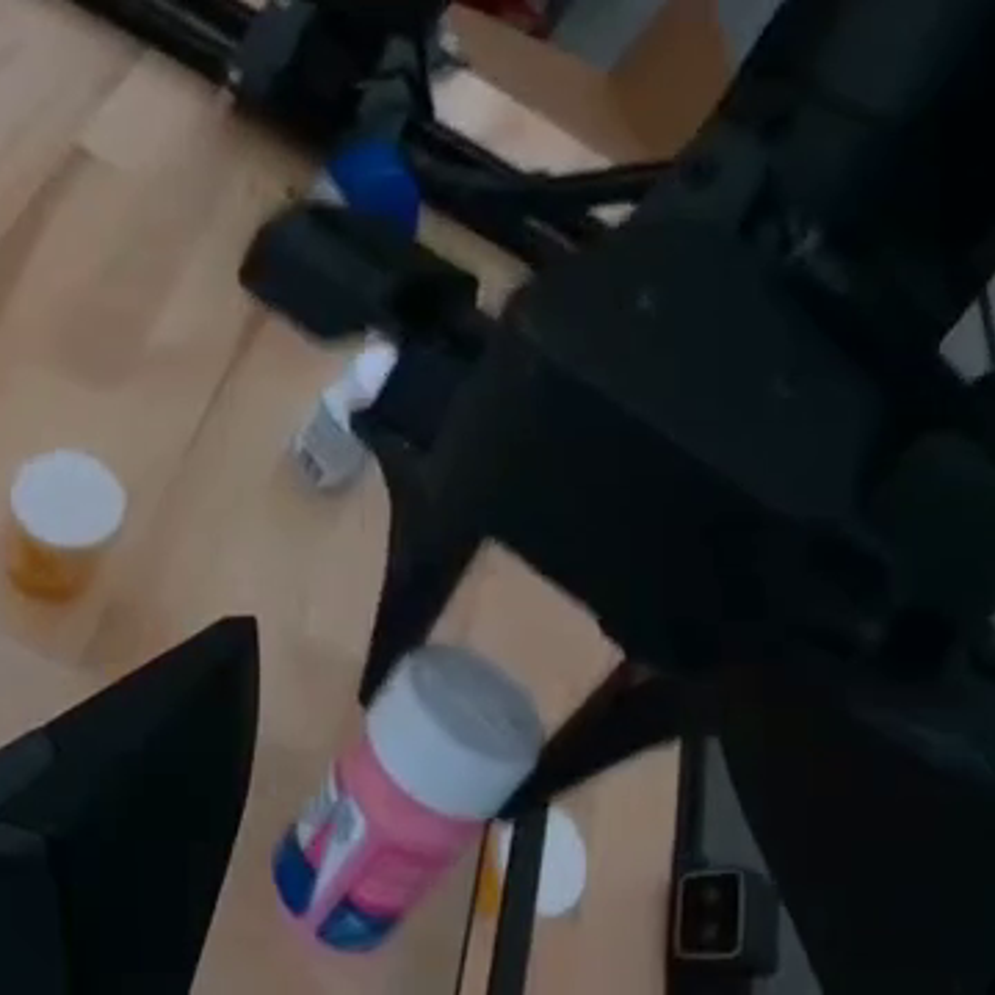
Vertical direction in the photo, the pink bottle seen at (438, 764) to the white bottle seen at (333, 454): up.
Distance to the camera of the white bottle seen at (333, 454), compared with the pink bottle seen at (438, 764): farther.
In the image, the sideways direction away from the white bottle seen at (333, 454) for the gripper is right.
